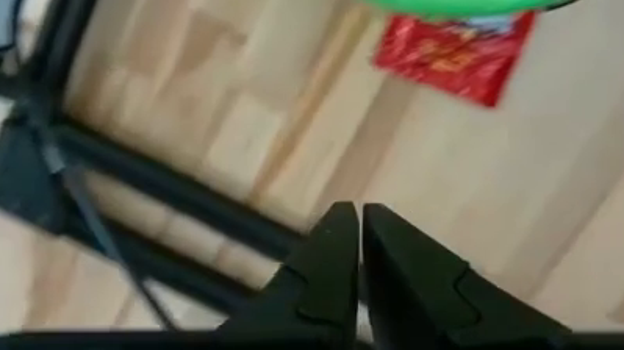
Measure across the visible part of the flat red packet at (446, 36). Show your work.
True size ≈ 8.2 cm
Edge pixels: (391, 17), (516, 62)
Apparent size = sqrt((516 - 391)^2 + (62 - 17)^2) = 133 px
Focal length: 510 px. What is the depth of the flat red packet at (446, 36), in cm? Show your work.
Distance from the camera = focal length * true size / apparent size = 510 * 8.2 / 133 = 31.4 cm
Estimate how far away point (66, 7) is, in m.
0.31
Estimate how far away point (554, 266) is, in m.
0.34
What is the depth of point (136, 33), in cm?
32.6
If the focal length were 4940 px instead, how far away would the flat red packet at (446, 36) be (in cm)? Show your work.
Distance from the camera = focal length * true size / apparent size = 4940 * 8.2 / 133 = 304.6 cm
